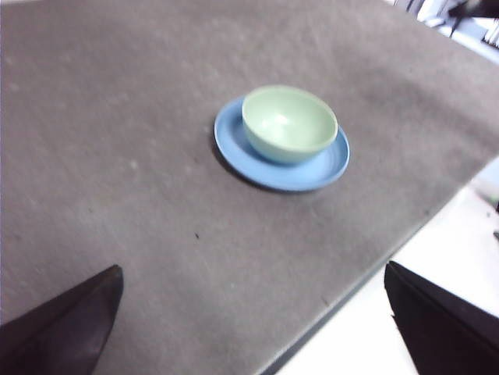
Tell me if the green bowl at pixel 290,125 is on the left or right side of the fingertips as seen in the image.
right
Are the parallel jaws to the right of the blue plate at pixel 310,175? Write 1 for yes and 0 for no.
0
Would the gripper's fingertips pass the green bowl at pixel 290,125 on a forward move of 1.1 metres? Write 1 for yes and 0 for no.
1
